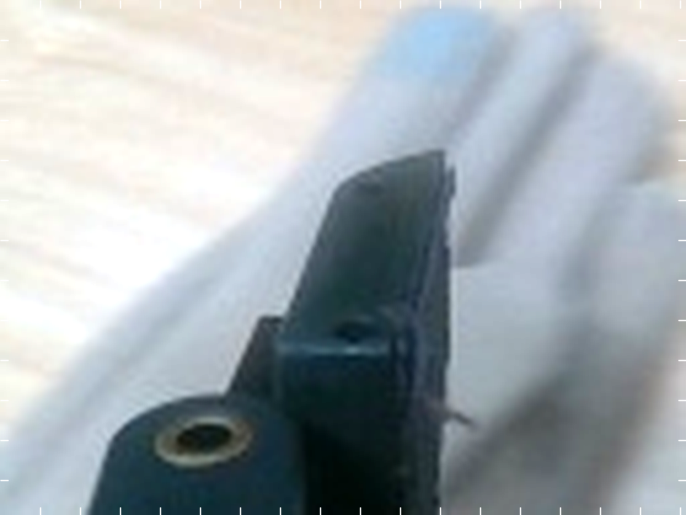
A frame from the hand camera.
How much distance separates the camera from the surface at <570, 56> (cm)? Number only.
21.0
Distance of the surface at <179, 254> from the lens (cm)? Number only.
21.2
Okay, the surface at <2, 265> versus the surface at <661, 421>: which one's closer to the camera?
surface at <661, 421>
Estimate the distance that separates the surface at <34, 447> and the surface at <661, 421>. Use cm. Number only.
9.8
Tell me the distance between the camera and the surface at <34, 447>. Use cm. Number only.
19.1
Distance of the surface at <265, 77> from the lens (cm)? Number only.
23.6
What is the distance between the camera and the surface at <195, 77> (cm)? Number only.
23.9
